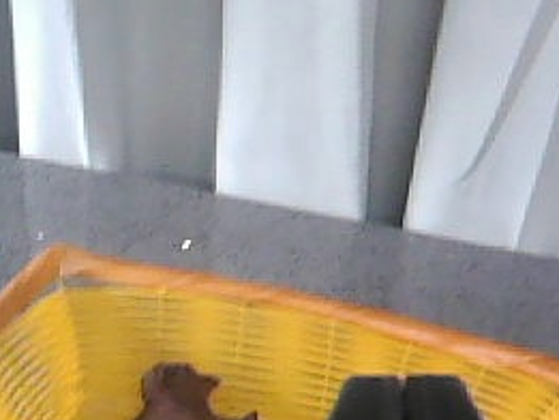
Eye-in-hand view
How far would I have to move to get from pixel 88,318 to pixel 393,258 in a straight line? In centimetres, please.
21.6
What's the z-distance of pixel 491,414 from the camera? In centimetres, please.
52.6
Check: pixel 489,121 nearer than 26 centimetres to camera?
nope
